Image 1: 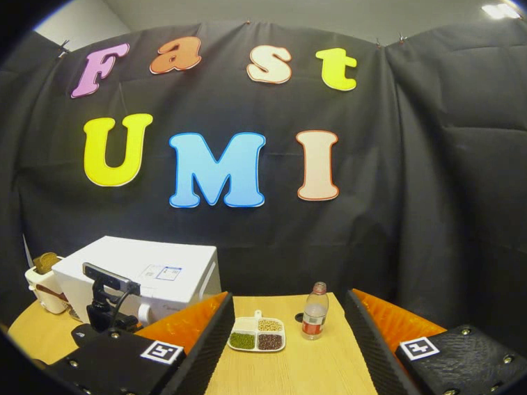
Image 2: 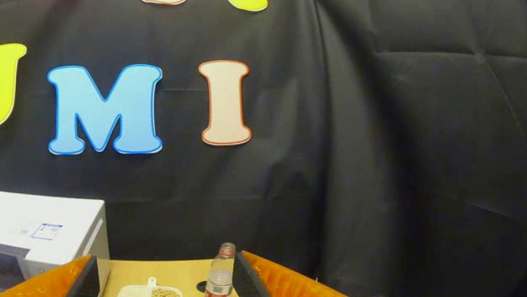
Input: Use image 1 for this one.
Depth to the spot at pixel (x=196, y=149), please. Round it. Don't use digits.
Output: Twenty-nine inches
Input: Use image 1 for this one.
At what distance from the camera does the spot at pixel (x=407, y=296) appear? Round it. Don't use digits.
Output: Twenty-five inches
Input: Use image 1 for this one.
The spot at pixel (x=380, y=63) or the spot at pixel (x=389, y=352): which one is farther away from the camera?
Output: The spot at pixel (x=380, y=63)
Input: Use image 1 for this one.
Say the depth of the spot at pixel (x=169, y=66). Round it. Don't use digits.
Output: Twenty-six inches
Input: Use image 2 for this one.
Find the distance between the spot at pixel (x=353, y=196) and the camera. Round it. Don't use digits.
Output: Thirty inches
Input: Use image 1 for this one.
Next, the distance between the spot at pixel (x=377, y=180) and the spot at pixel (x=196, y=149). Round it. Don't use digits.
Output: Twenty-seven inches
